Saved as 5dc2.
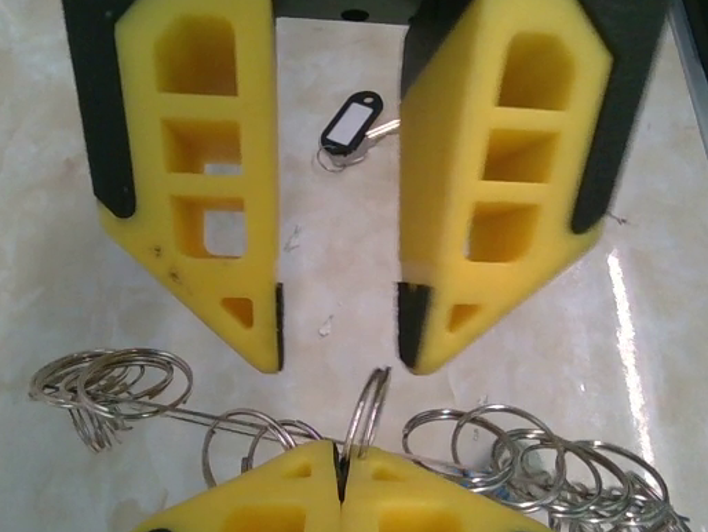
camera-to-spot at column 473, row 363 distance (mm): 252
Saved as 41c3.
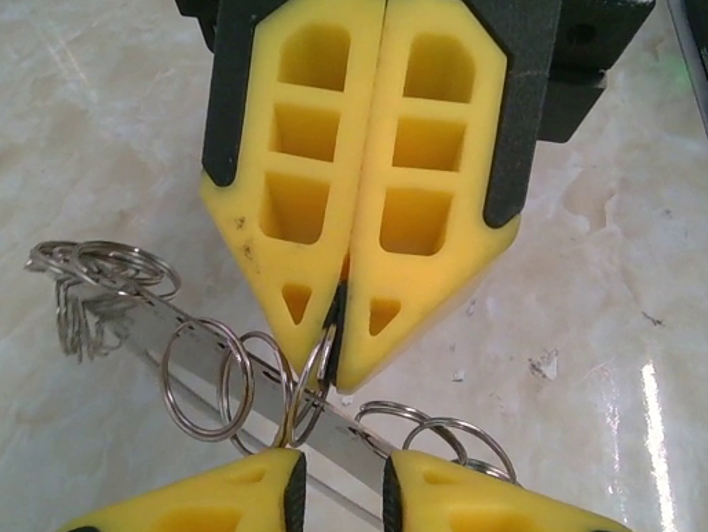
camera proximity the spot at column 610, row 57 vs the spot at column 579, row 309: spot at column 610, row 57
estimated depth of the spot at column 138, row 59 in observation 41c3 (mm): 443
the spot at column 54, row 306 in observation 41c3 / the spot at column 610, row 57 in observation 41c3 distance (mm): 307
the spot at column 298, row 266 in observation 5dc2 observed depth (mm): 282
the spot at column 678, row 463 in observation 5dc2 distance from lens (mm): 226
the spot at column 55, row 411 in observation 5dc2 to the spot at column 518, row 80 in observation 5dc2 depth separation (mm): 177
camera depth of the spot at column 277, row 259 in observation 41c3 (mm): 85
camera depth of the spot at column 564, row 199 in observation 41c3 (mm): 319
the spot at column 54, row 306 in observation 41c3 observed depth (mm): 310
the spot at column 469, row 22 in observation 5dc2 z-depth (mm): 77
